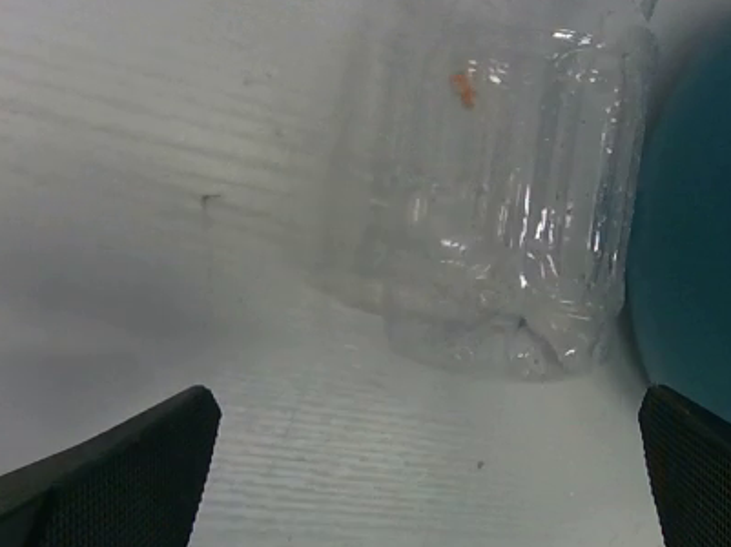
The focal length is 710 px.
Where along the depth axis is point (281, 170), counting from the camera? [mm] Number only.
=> 199
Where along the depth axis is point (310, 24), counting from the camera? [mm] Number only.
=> 197
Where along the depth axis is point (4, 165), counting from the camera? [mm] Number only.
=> 175
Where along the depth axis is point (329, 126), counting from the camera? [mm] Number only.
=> 202
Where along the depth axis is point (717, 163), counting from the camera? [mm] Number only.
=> 181
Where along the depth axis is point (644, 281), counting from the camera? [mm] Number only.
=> 213
